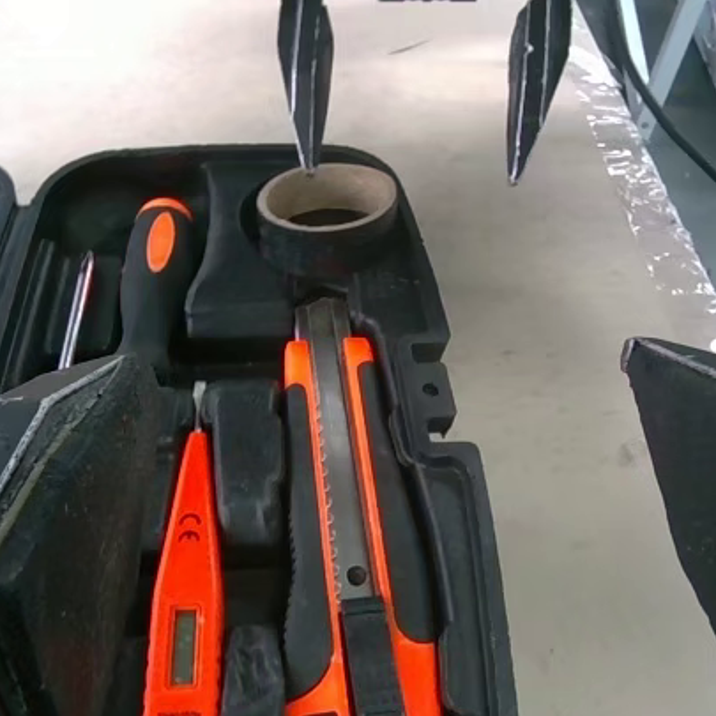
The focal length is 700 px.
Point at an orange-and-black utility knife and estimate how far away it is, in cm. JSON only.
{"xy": [361, 651], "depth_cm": 16.3}
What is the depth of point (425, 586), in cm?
17.3
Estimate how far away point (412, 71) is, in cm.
34.7
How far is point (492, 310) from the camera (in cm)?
24.7
